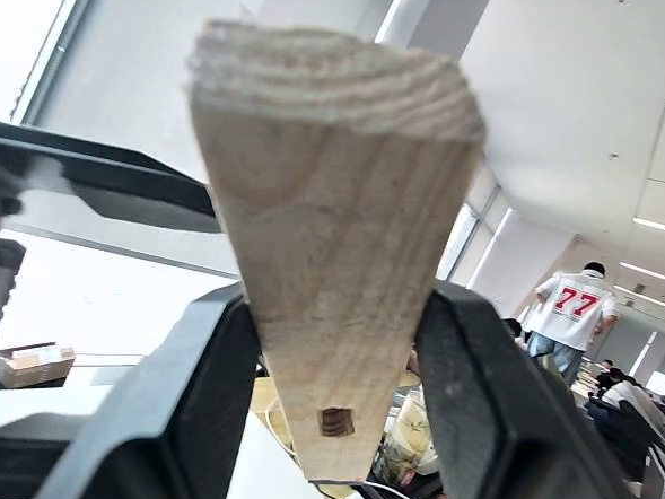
Question: How far from the camera would you say the leg at 330,254 is? Tell me briefly.
Answer: Maybe 7.0 cm.

Question: Of the two, pixel 51,53 and pixel 335,440, which is closest to the camera? Tell me briefly.
Answer: Pixel 335,440.

Question: Depth of pixel 351,84 from the viewer? Tell me briefly.
Answer: Estimated at 5.5 cm.

Question: How far is it from the leg at 330,254 over to pixel 351,84? Tell me briefly.
Answer: Close to 3.1 cm.

Question: closer to camera: pixel 320,120 or pixel 71,435? Tell me briefly.
Answer: Going with pixel 320,120.

Question: Note to self: check how much farther pixel 288,355 is from the camera than pixel 321,210. Tell me briefly.
Answer: 2.7 cm, approximately.

